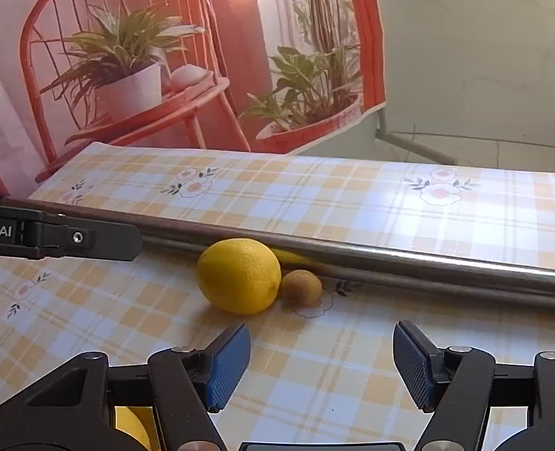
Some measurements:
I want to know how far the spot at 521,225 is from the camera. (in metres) 0.308
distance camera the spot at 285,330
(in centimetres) 28.8
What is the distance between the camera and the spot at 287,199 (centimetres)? 41.0
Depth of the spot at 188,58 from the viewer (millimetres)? 805
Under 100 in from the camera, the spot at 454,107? Yep.
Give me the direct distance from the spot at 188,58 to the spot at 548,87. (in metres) 1.056
